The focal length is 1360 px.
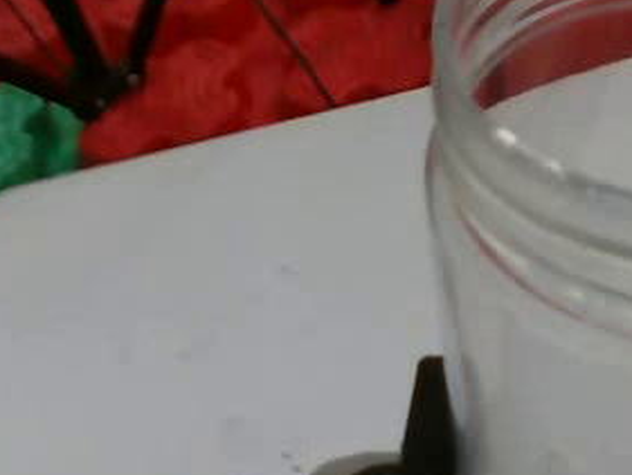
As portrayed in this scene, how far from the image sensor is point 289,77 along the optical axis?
0.991 m

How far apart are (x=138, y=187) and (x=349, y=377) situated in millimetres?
227

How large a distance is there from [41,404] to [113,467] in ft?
0.224

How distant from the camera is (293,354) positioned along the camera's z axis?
2.275 ft

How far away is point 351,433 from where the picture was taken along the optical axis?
0.645 meters

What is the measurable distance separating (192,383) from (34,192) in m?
0.219

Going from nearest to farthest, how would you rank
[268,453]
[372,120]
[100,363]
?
[268,453] < [100,363] < [372,120]

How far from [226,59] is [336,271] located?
0.324 m

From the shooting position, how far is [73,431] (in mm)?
696

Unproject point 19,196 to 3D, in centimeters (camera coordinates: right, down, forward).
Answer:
(-18.3, -2.5, 85.8)

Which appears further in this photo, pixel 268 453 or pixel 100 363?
pixel 100 363

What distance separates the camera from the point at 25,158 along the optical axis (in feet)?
3.256

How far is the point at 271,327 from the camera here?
2.338 feet

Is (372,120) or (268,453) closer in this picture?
(268,453)

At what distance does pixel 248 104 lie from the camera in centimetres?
98.2

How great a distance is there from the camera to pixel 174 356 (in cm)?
71.6

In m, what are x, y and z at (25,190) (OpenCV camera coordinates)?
(-0.180, -0.030, 0.862)

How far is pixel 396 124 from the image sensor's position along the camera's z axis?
808mm

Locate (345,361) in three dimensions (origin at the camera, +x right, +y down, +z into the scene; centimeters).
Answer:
(1.5, 6.2, 68.0)

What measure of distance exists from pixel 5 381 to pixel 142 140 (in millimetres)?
272

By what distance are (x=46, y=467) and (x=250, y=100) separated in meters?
0.379

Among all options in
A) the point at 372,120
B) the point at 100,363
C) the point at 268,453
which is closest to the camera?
the point at 268,453
